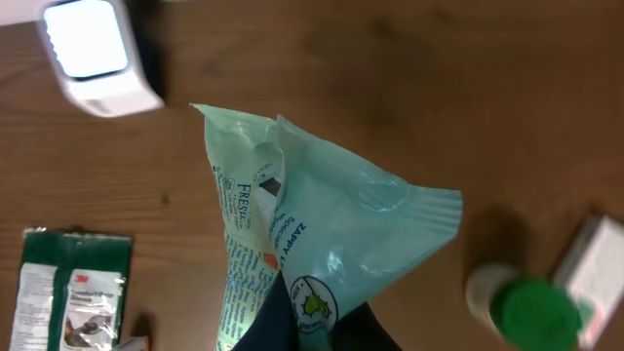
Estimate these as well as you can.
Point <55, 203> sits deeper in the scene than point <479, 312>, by 81 mm.
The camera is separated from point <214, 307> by 381 mm.
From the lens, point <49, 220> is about 410 mm away.
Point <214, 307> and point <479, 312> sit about 298 mm from each other.
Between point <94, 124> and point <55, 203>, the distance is 115 mm.
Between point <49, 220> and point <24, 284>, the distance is 80 mm.
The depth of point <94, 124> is 422 mm.
